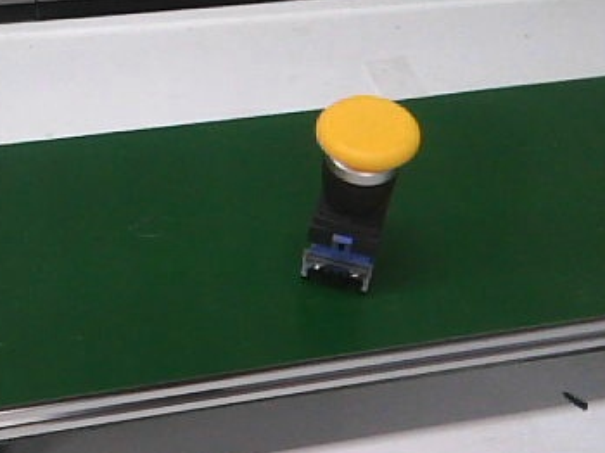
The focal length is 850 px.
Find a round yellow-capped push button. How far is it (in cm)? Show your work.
Location: (363, 130)
Edges: (317, 133), (420, 133)
Apparent size = 420 − 317 = 103 px
Physical size ≈ 3.7 cm
Distance from the camera = focal length × physical size / apparent size = 850 × 3.7 / 103 = 30.5 cm
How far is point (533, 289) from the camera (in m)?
0.362
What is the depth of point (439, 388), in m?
0.415
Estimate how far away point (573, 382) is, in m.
0.419
